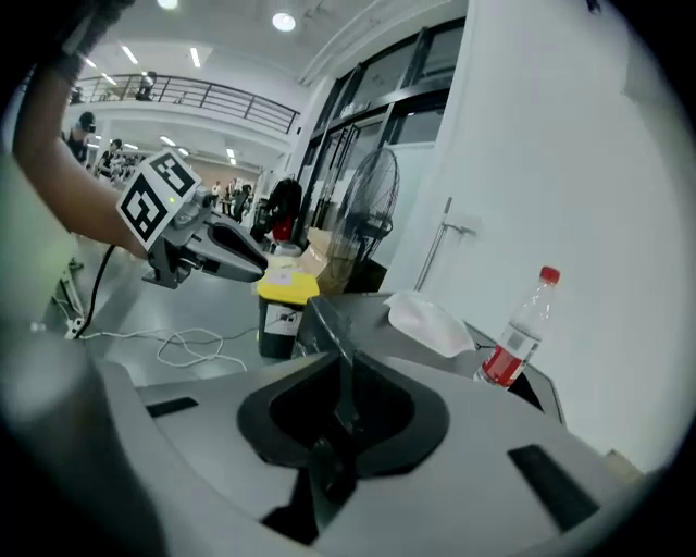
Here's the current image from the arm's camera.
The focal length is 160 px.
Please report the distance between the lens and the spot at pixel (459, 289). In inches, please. 28.9 in
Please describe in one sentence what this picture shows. The picture is a wide-angle view from a gripper camera in a large indoor space, showing a plastic bottle and a white object on a dark surface, a bin, a standing fan, and an arm beside another gripper device.
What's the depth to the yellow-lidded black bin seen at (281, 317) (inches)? 37.3 in
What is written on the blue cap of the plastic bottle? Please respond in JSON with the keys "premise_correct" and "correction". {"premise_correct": false, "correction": "The cap of the bottle is red, not blue, and no writing can be made out on it."}
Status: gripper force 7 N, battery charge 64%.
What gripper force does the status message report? The reported gripper force is 7 N.
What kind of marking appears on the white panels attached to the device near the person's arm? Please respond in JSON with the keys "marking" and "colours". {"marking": "square, blocky fiducial-style patterns", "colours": ["black", "white"]}
